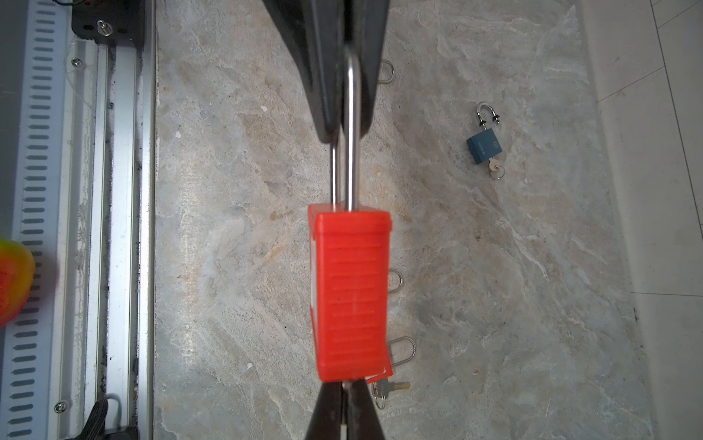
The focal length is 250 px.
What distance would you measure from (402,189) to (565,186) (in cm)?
29.5

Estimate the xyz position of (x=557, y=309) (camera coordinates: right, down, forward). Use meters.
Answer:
(0.319, 0.132, 0.401)

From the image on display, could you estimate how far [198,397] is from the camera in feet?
0.863

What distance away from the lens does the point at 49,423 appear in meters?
0.222

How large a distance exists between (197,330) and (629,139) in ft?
2.424

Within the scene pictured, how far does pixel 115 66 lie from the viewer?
0.303 metres

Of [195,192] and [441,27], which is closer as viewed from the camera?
[195,192]

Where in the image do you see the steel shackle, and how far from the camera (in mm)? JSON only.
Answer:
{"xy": [352, 163], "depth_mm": 71}

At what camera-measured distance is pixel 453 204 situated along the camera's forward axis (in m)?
0.387

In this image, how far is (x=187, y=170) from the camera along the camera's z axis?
0.303 m

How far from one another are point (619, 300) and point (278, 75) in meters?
0.632

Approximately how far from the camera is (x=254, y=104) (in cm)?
33.9

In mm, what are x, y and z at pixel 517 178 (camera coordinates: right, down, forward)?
(265, -60, 425)

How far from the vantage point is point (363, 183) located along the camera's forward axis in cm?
35.7

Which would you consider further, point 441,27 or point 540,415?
point 441,27

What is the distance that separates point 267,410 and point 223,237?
0.656 ft

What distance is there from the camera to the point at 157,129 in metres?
0.303

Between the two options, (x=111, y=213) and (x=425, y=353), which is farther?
(x=425, y=353)
